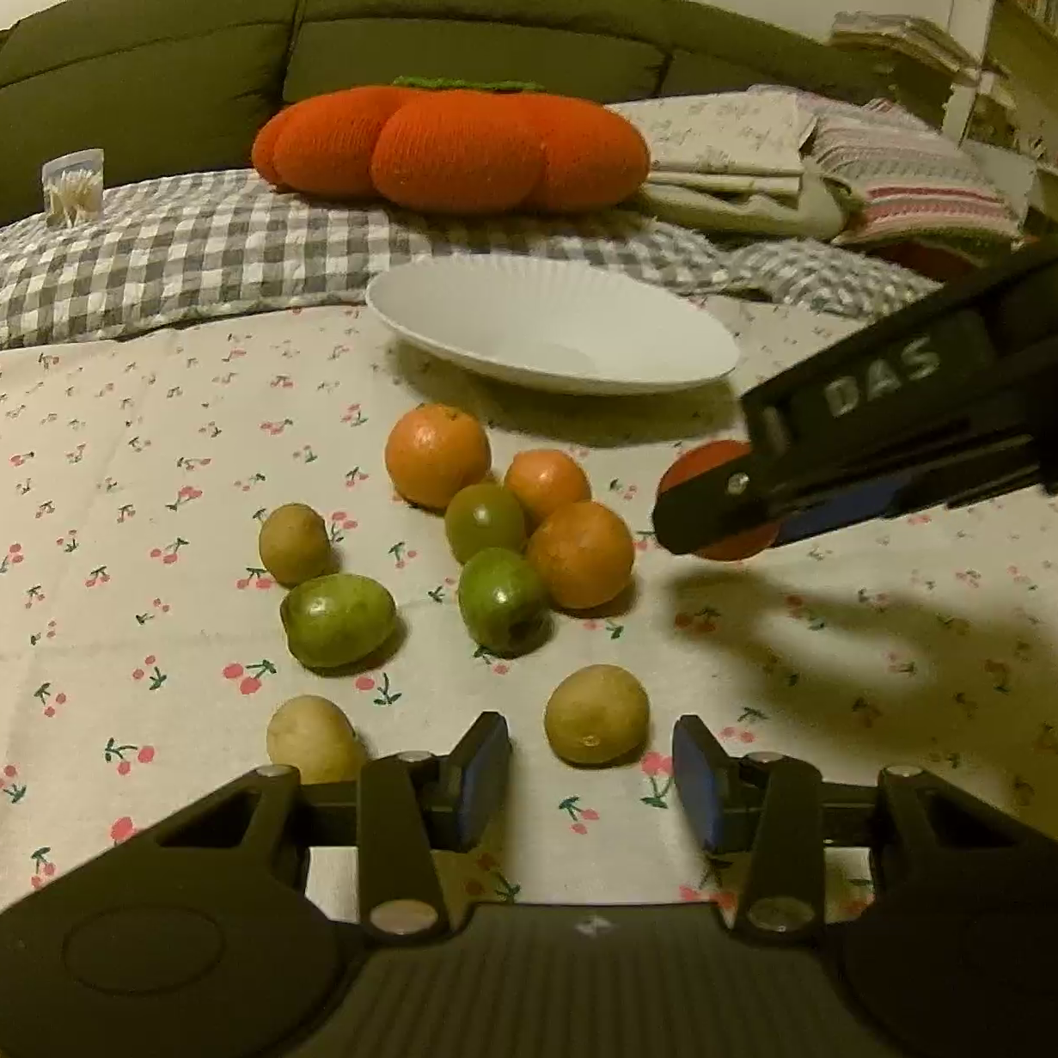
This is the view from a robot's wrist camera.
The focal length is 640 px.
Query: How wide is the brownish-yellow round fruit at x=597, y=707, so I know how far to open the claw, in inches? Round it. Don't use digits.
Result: one inch
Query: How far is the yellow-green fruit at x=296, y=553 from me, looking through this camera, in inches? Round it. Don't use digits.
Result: eight inches
